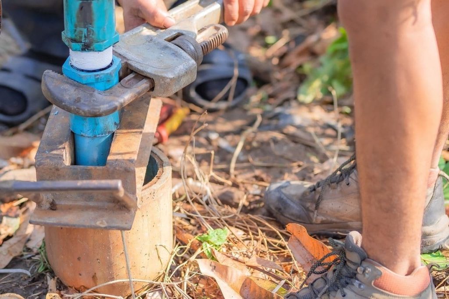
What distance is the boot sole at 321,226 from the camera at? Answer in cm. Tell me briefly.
Maybe 127 cm.
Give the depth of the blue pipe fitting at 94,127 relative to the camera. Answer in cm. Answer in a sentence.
It's 104 cm away.
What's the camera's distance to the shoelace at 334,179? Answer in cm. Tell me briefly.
Estimated at 124 cm.
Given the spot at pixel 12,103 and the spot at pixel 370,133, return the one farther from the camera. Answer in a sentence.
That's the spot at pixel 12,103.
